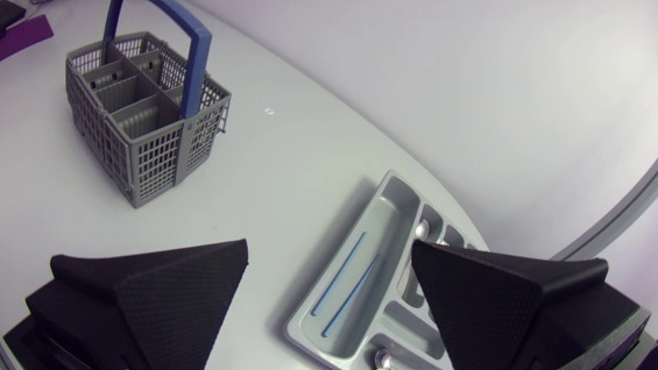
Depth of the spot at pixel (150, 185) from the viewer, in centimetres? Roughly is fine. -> approx. 26 cm
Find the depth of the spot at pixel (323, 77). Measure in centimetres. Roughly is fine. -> approx. 73 cm
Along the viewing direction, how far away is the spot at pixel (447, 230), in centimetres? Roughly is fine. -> approx. 49 cm
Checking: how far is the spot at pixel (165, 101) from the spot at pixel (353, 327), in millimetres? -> approx. 351 mm
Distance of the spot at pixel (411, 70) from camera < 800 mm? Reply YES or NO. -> YES
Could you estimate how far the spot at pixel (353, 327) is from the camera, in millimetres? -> approx. 302 mm
